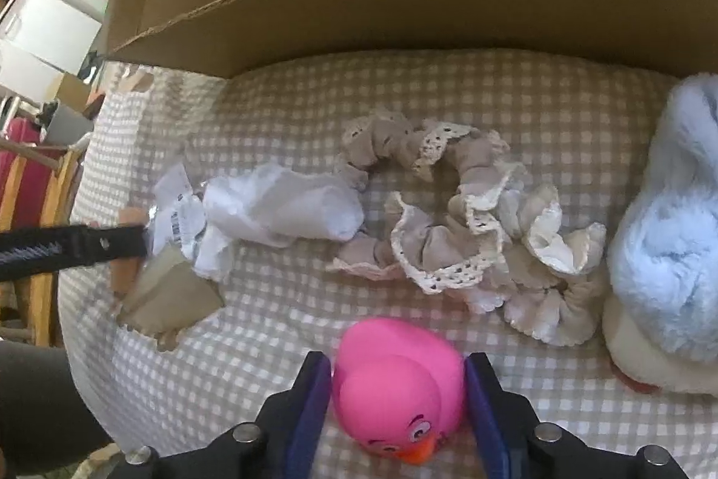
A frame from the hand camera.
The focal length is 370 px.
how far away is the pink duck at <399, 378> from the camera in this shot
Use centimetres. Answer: I'd say 9.8 centimetres.
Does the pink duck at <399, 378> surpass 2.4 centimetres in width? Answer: Yes.
